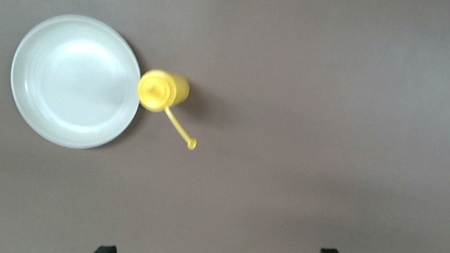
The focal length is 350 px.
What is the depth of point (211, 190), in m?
0.583
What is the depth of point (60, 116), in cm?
55.0
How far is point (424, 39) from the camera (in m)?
0.554
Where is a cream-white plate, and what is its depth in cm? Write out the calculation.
Pixel: (76, 74)
Edges: (75, 15), (75, 147)
Size in pixels = 147 − 15 = 132 px
Real size ≈ 20.2 cm
Distance from the camera = focal length × real size / size in pixels = 350 × 20.2 / 132 = 53.6 cm
